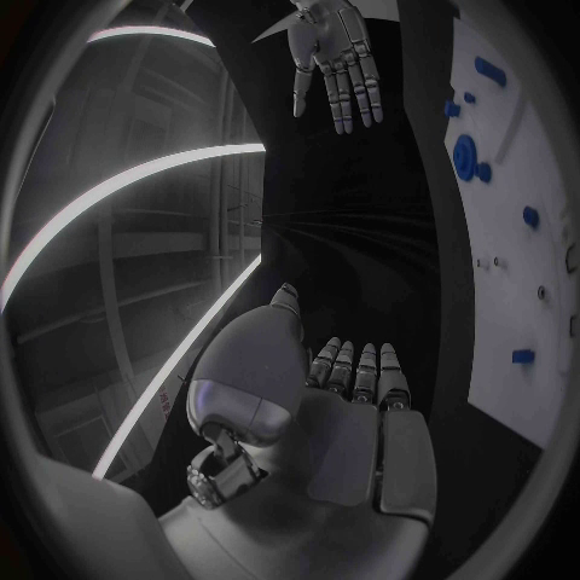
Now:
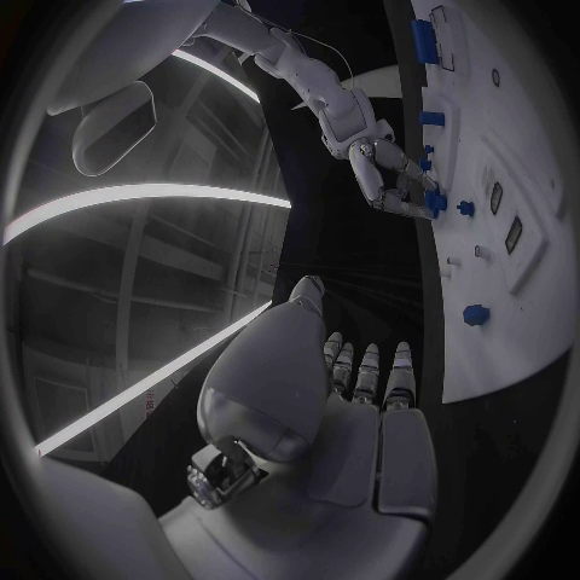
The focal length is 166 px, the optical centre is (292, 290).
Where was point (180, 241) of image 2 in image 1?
[153, 223]
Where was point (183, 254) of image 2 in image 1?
[158, 237]
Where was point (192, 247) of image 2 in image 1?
[167, 224]
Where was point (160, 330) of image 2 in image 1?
[154, 322]
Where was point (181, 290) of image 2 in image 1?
[166, 273]
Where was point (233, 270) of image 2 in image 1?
[214, 233]
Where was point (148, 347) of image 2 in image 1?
[147, 344]
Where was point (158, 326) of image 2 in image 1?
[152, 319]
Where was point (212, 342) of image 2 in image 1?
[208, 318]
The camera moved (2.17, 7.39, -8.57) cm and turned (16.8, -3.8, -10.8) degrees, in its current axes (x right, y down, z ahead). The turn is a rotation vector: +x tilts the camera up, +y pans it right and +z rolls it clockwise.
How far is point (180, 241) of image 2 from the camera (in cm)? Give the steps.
Match in image 1: (153, 223)
Lens distortion: too large to triangulate
Depth ~ 188.7 cm
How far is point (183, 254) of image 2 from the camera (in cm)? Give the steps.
Match in image 1: (158, 237)
Lens distortion: too large to triangulate
Depth ~ 175.2 cm
